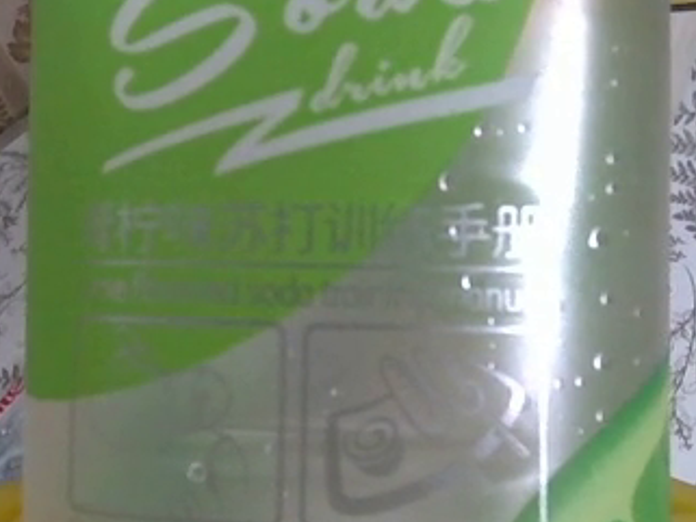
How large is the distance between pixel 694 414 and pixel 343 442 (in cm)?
33.8

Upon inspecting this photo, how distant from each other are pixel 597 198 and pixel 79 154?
0.037 m

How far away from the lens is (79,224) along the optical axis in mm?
60

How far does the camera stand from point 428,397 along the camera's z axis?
57mm

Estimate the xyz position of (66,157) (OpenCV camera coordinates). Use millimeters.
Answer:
(-21, -8, 60)

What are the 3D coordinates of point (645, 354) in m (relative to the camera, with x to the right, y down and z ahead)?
(0.021, 0.007, 0.063)

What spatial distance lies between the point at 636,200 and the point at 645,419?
1.6 cm

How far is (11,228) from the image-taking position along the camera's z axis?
0.469 m

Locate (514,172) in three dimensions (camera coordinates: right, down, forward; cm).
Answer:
(1.1, -0.6, 5.7)

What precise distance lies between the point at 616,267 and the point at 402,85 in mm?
20

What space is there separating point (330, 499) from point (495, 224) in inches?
0.84

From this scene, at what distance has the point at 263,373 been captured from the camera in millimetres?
57

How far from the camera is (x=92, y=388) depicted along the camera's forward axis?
59mm

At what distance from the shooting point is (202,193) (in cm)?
5.8

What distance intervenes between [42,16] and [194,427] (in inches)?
1.29

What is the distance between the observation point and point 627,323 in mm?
61

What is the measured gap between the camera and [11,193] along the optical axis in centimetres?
48.3

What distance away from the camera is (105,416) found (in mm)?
59
